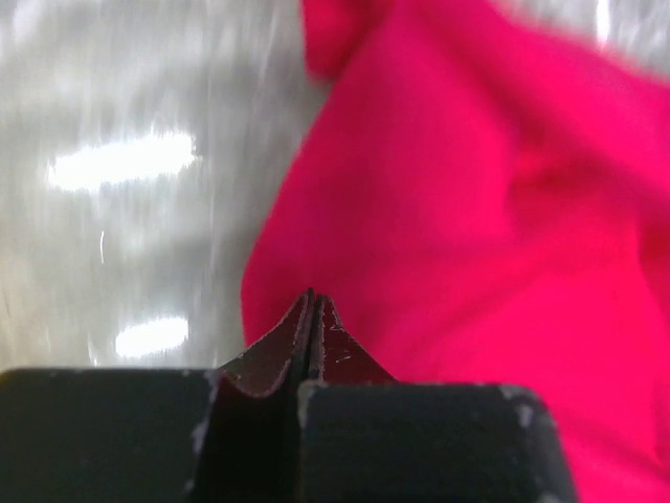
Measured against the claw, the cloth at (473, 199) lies right.
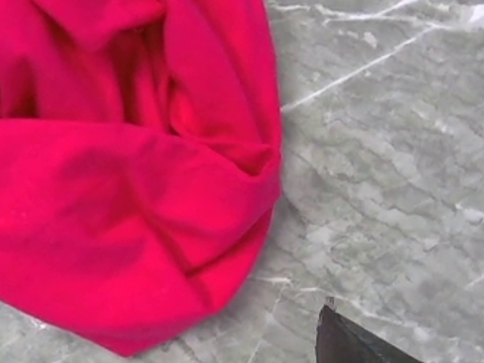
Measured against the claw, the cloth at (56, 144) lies left.
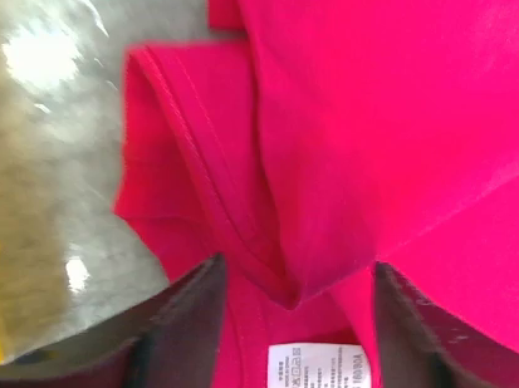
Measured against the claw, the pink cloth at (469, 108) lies right.
